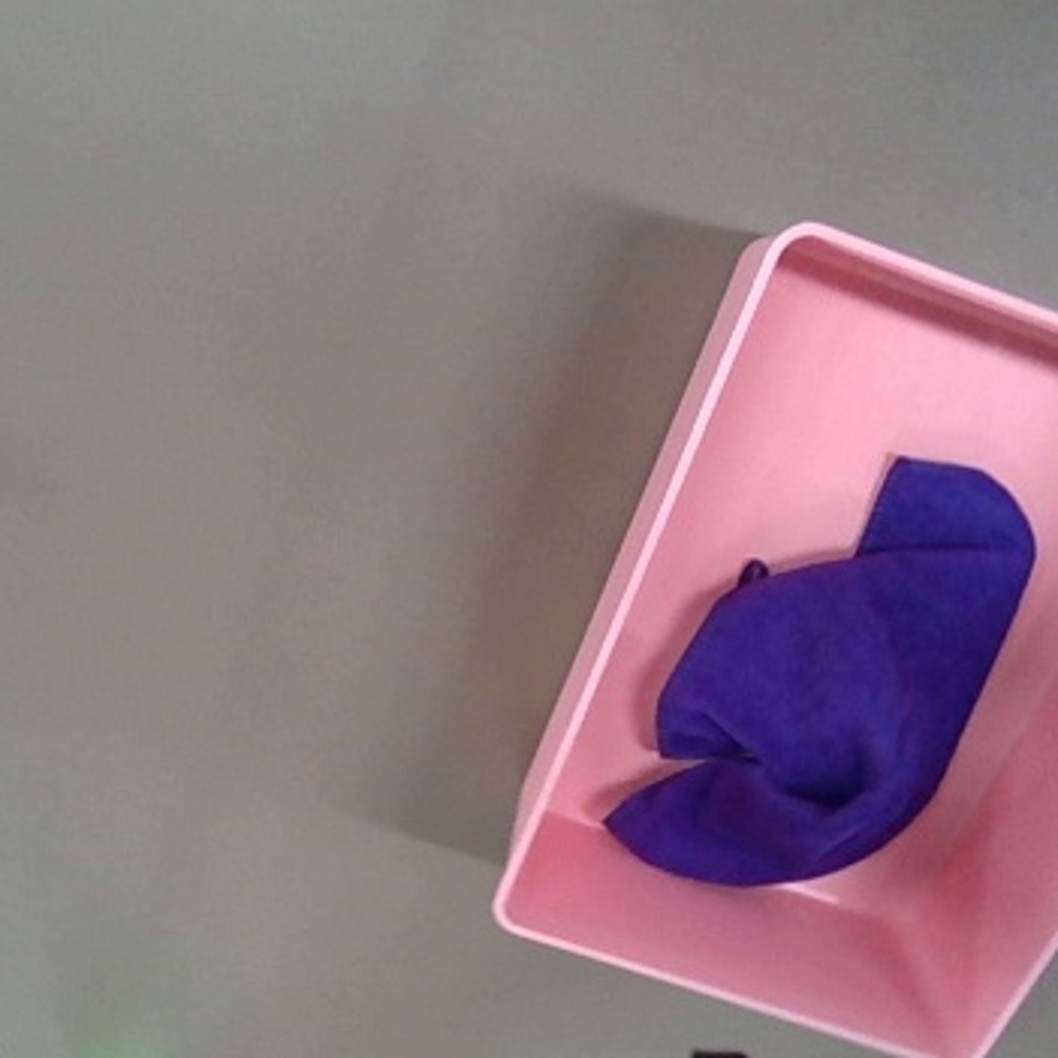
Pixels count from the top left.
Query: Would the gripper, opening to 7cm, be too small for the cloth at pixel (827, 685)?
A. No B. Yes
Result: B
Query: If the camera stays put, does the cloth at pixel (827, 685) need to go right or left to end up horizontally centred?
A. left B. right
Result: A
